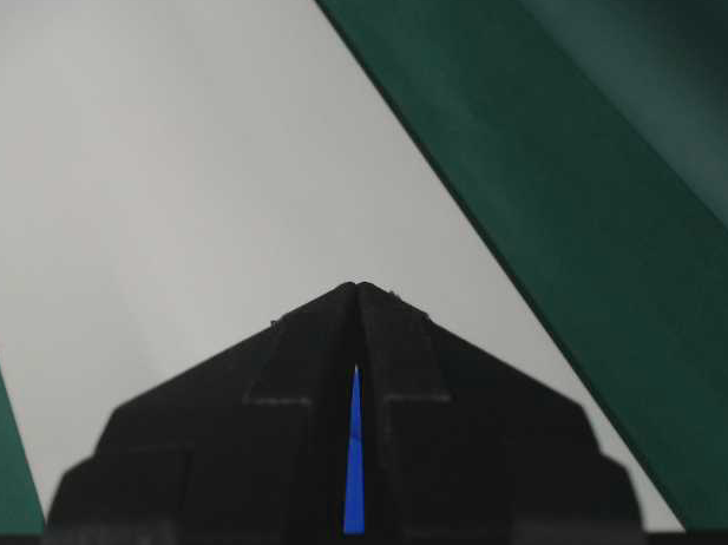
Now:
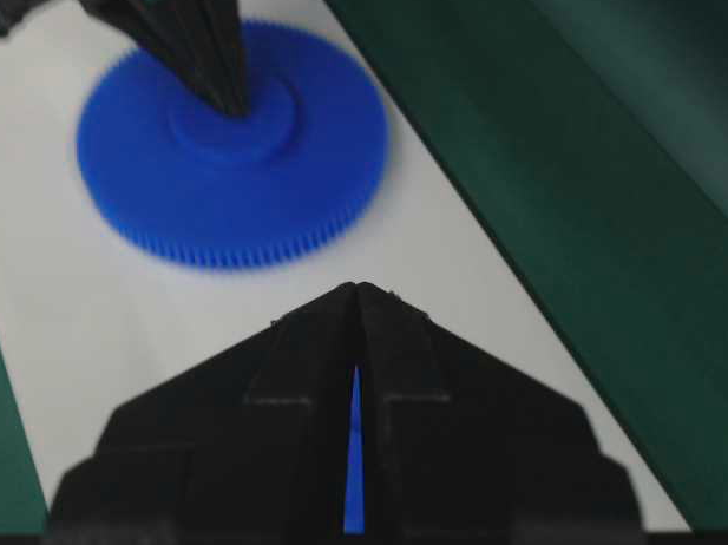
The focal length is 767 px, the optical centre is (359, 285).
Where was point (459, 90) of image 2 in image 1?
[450, 90]
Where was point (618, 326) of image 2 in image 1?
[610, 324]
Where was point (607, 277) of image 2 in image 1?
[598, 276]
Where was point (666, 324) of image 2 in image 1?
[657, 323]
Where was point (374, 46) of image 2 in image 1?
[365, 46]
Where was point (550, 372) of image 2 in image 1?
[542, 370]
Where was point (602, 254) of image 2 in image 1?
[593, 253]
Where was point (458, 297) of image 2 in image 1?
[449, 296]
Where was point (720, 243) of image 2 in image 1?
[711, 242]
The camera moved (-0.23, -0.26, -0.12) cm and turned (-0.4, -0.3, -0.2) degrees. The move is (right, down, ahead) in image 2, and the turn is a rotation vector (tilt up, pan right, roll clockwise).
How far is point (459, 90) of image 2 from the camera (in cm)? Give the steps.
In image 1: (450, 90)
Lens distortion: small
Without the rotation = (450, 90) rotated by (0.4, 0.3, 0.2) degrees = (455, 84)
Shift in y = 84 - 90 = -6 px, too small to triangulate
Depth ≈ 42.8 cm
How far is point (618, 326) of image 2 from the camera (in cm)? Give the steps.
In image 1: (610, 324)
Lens distortion: small
Without the rotation = (610, 324) rotated by (0.4, 0.3, 0.2) degrees = (614, 320)
Shift in y = 320 - 326 = -6 px, too small to triangulate
Depth ≈ 35.7 cm
